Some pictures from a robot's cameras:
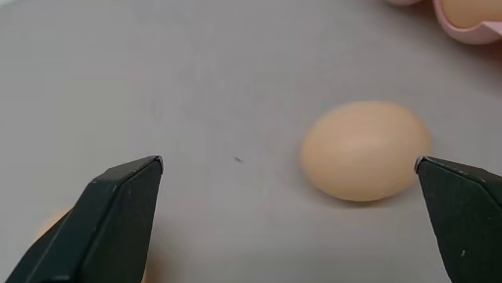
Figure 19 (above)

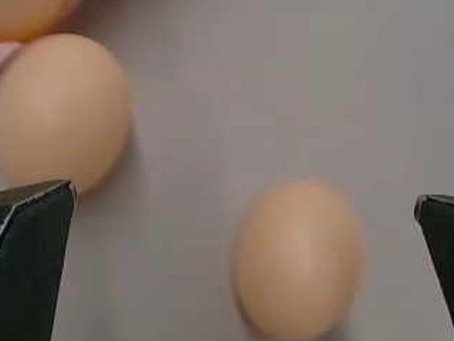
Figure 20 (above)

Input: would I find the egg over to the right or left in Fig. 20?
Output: right
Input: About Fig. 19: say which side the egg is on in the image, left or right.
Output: right
